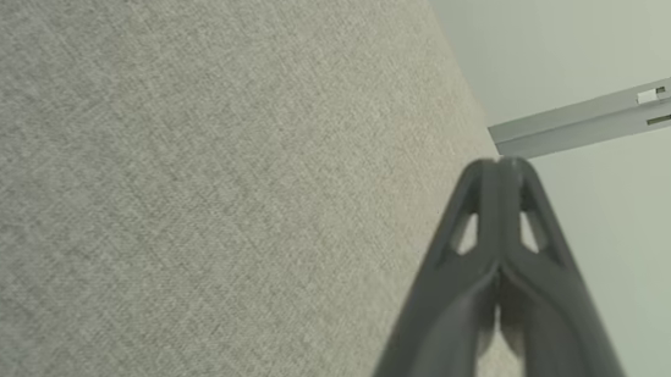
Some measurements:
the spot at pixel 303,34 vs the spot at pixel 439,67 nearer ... the spot at pixel 303,34
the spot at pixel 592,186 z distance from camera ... 79.9 centimeters
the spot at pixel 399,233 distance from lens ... 29.5 centimeters
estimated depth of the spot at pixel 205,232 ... 20.5 centimeters
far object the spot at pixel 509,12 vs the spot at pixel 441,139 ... the spot at pixel 509,12
